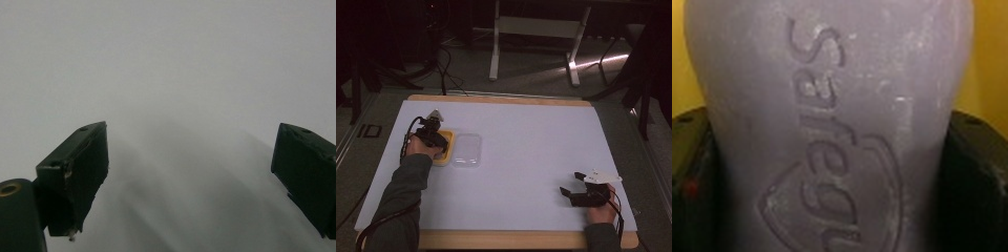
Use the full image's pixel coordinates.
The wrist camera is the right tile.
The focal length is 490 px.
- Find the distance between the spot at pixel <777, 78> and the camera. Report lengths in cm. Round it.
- About 7cm from the camera.
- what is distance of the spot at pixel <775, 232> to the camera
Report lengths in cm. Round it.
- Estimated at 7cm.
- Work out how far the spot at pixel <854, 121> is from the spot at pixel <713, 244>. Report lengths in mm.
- Best guess: 31mm.
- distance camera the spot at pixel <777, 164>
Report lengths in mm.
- The camera is 69mm from the spot at pixel <777, 164>.
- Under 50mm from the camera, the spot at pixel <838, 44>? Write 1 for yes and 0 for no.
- 0
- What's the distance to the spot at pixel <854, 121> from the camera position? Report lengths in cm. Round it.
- The spot at pixel <854, 121> sits about 7cm away.
